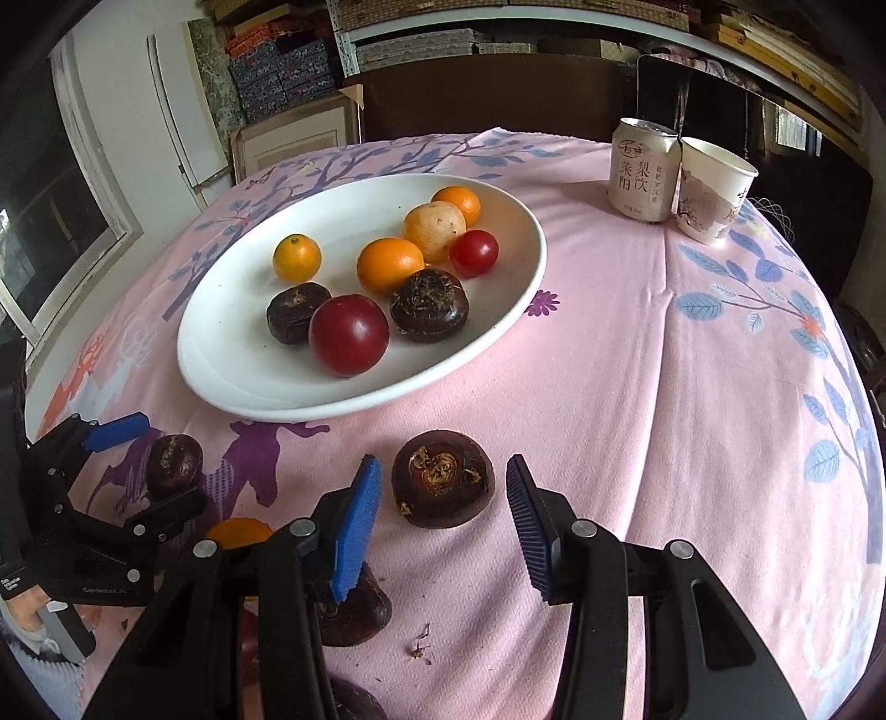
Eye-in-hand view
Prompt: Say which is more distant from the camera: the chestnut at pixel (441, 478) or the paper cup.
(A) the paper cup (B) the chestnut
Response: (A) the paper cup

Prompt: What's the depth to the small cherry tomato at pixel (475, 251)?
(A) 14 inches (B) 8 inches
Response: (B) 8 inches

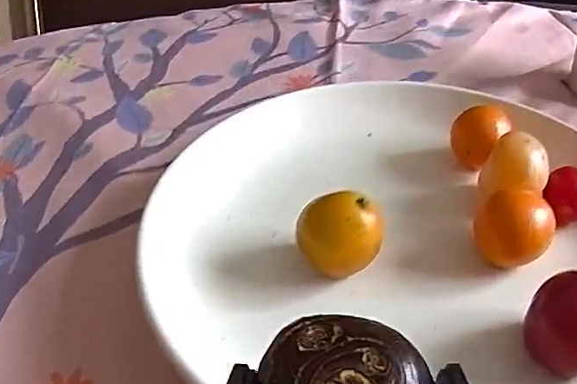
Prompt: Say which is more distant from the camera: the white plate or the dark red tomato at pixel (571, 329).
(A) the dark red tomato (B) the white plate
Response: (B) the white plate

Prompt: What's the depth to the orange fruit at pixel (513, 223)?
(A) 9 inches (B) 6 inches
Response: (A) 9 inches

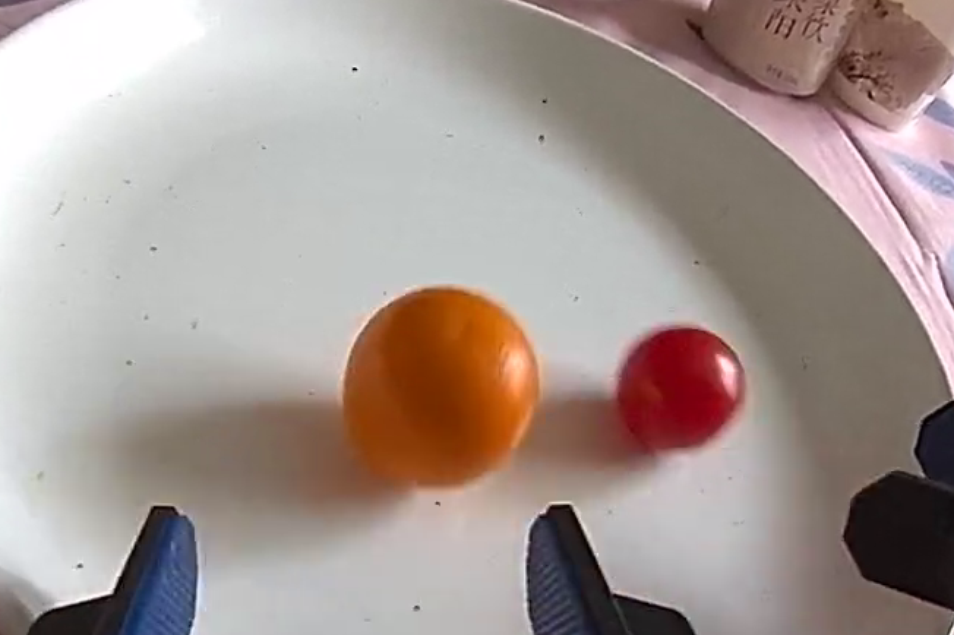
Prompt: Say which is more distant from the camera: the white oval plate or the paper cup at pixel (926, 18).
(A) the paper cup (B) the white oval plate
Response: (A) the paper cup

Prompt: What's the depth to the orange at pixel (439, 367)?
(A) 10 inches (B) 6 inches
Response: (B) 6 inches

